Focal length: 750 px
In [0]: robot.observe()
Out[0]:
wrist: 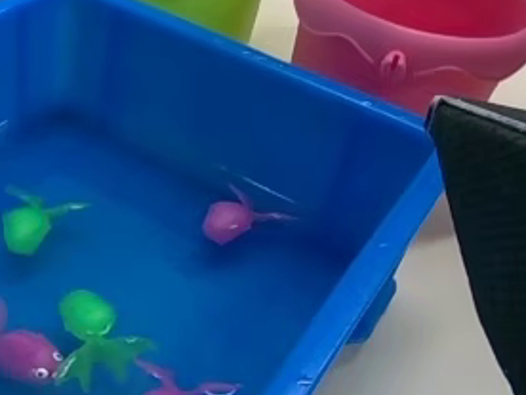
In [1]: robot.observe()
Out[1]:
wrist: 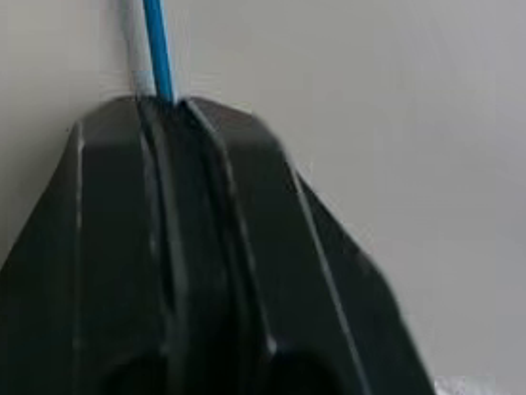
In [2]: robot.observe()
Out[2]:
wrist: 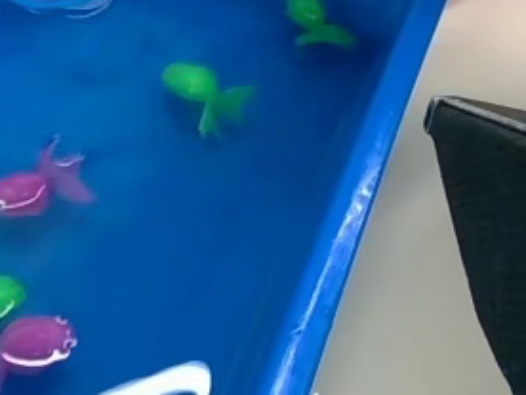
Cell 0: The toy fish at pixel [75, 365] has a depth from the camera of 25 cm.
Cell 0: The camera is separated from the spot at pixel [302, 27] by 35 cm.
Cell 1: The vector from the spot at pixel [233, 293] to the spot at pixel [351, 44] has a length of 6 cm.
